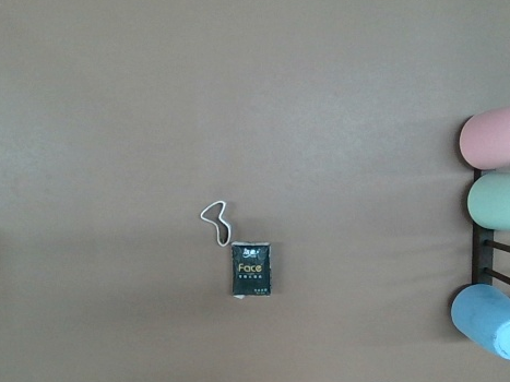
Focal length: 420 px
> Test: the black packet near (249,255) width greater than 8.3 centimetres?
no
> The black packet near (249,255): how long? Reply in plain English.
My estimate is 7.4 centimetres.
